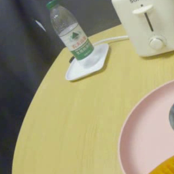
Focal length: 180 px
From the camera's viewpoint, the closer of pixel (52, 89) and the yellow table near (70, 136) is the yellow table near (70, 136).
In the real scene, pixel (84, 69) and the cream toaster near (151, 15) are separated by 276 mm, point to point.
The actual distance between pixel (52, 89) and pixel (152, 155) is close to 417 mm.
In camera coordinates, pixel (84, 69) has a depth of 522 mm.
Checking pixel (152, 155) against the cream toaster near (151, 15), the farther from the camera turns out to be the cream toaster near (151, 15).
